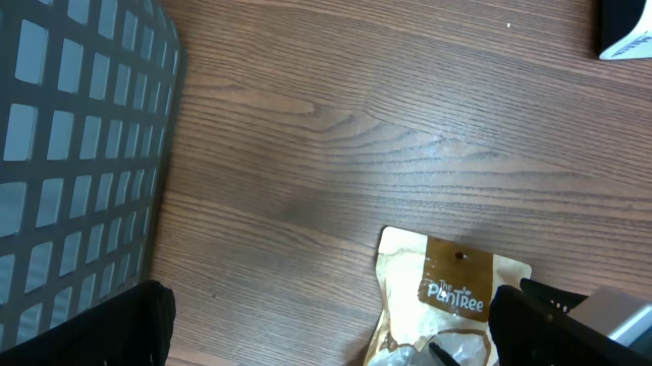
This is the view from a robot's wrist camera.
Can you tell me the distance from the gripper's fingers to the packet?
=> About 264 mm.
